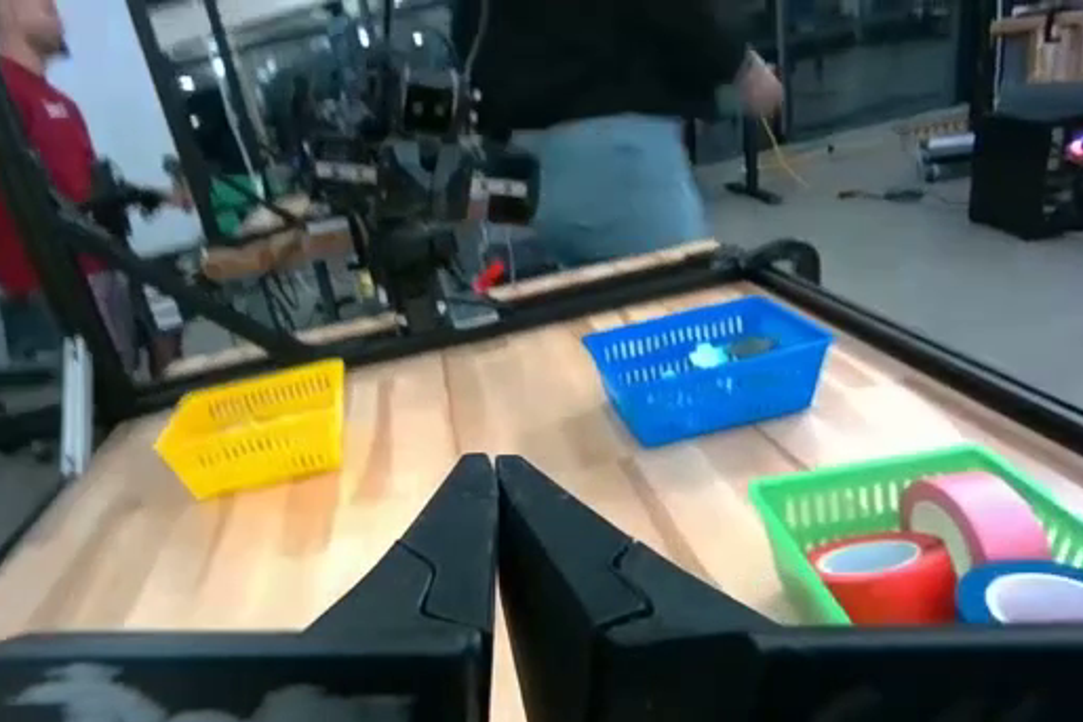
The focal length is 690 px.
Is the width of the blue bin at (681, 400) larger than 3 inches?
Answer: Yes.
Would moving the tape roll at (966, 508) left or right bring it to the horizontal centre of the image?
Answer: Left.
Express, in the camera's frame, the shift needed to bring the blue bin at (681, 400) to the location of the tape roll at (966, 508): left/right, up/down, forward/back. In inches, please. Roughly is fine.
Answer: Right: 2 inches, down: 2 inches, back: 8 inches.
